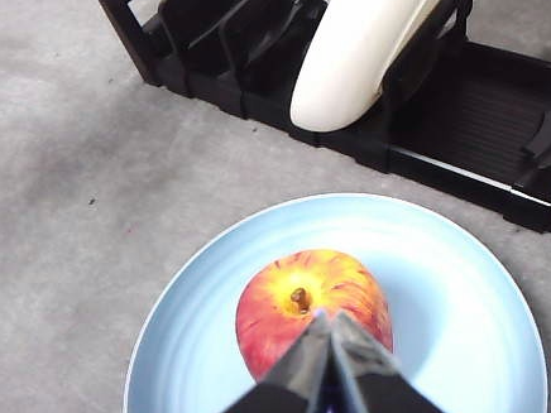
<question>What distance separates the plate at (461,323) from the camera?</question>
<answer>11.2 inches.</answer>
<question>Give the 3D distance separating the spot at (101,30) and the plate at (461,323).</question>
<answer>15.9 inches.</answer>
<question>Estimate how far from the lens the spot at (538,56) is.</question>
<answer>15.1 inches.</answer>
<question>From where this photo was taken, how far away is the spot at (458,332)?</question>
<answer>11.1 inches.</answer>
<question>Compute the depth of the spot at (101,30) in camera coordinates.</question>
<answer>20.5 inches.</answer>
<question>i need the depth for the spot at (230,19)</question>
<answer>14.1 inches.</answer>
